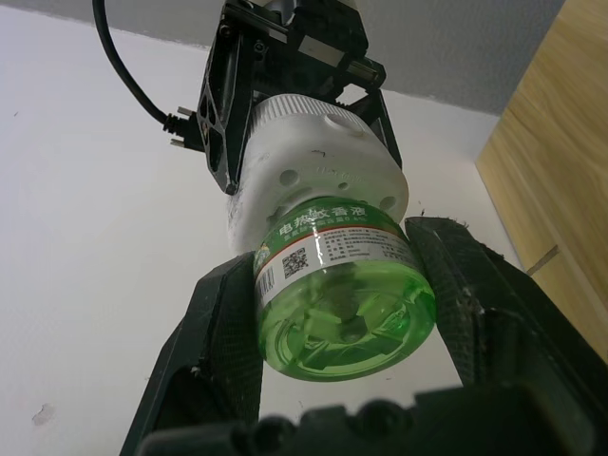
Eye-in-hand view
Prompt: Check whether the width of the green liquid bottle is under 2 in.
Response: Yes

